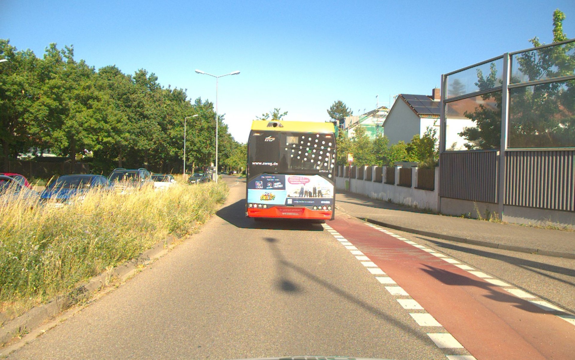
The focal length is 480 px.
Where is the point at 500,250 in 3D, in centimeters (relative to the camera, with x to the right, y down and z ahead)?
(497, 167, 1155)

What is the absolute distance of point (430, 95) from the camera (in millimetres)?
43096

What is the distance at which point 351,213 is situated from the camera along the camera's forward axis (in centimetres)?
2194

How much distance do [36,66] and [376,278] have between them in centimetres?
3600

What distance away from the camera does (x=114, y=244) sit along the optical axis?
7.04 m

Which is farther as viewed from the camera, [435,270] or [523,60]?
[523,60]

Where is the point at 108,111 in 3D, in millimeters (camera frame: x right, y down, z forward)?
(-18449, -6297, 48600)

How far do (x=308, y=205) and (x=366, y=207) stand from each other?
11.9m

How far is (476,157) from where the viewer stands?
58.4 feet

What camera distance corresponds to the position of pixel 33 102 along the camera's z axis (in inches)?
1432

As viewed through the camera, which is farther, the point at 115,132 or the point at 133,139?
the point at 133,139

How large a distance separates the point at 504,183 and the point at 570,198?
240 cm

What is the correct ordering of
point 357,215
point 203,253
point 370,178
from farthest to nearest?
point 370,178 → point 357,215 → point 203,253

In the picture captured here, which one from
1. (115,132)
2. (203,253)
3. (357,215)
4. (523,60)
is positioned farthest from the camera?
(115,132)

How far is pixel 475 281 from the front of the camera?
7532mm

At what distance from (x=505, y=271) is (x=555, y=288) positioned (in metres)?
1.29

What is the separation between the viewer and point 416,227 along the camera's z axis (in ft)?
50.4

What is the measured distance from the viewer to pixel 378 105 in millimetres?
68841

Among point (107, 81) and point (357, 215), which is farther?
point (107, 81)

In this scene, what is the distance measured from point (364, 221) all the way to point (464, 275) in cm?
1021

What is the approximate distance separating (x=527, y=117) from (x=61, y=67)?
35.6 metres

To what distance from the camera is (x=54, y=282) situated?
18.6ft

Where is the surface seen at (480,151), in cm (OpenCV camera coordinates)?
(687, -87, 1761)
